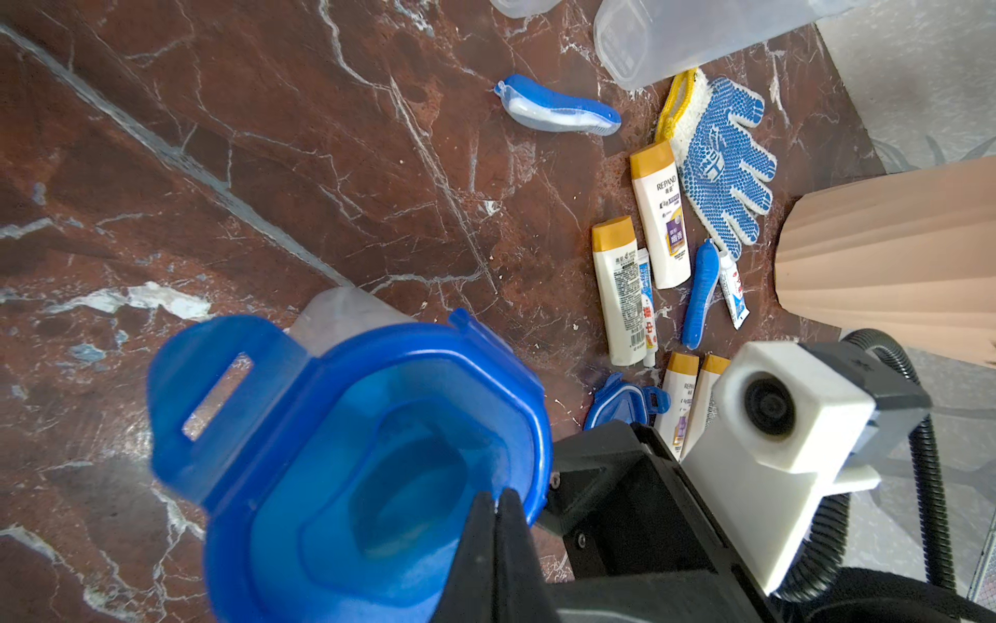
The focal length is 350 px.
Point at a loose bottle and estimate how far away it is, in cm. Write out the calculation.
Position in the image: (661, 216)
Opposite edges: (650, 146), (671, 287)
Size in the image = √((671 − 650)² + (287 − 146)²) = 143 px
Physical size ≈ 11.9 cm
Depth = focal length × physical size ÷ size in the image = 350 × 11.9 ÷ 143 = 29.1 cm
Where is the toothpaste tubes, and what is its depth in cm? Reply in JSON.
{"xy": [734, 287], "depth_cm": 39.4}
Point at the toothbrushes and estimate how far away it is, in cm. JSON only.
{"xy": [700, 293], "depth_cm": 36.9}
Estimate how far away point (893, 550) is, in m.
0.568
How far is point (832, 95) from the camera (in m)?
0.471
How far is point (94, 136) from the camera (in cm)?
14.9
